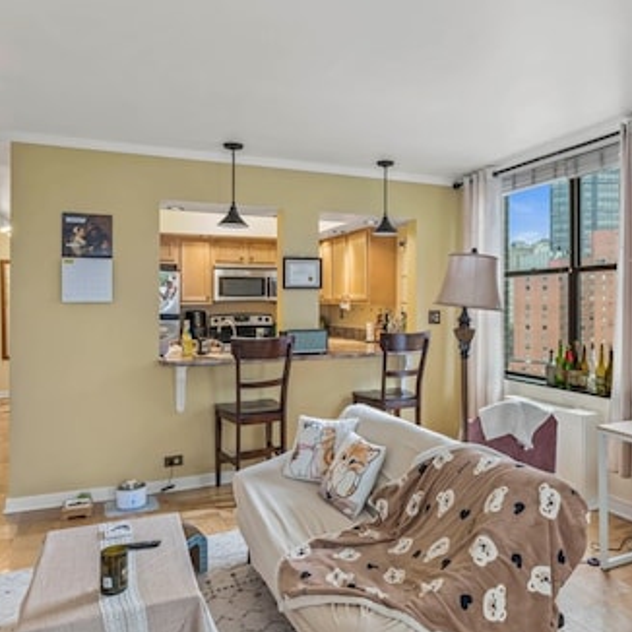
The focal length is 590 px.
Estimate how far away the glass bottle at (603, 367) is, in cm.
401.6
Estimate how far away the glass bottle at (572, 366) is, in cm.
428.5
